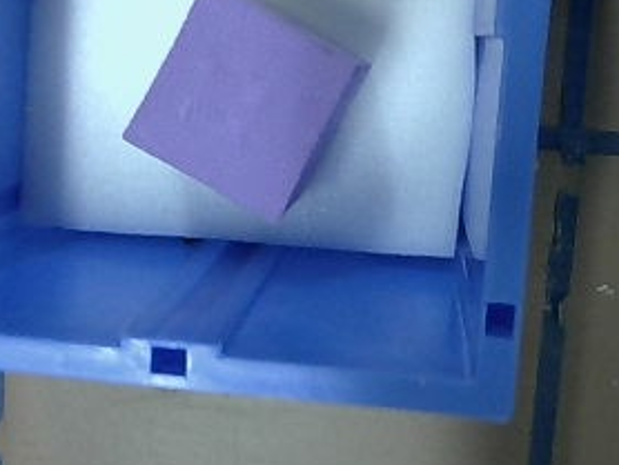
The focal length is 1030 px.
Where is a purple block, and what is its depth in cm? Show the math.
Pixel: (250, 92)
Opposite edges: (200, 181), (287, 20)
Size in pixels = √((287 - 200)² + (181 - 20)²) = 183 px
True size ≈ 6.1 cm
Distance = focal length · true size / size in pixels = 1030 · 6.1 / 183 = 34.3 cm
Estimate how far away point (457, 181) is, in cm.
40.3
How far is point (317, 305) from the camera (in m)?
0.355
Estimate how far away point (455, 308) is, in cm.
36.6
